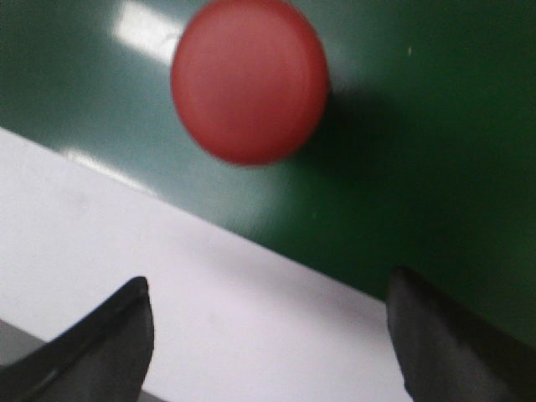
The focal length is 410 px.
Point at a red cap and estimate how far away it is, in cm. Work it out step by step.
Pixel: (249, 67)
Endpoints: (171, 82), (327, 82)
Apparent size = 327 - 171 = 156 px
Physical size ≈ 3.4 cm
Distance from the camera = focal length · physical size / apparent size = 410 · 3.4 / 156 = 8.9 cm
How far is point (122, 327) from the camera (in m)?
0.093
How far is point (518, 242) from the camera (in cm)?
16.9
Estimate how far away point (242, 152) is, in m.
0.091
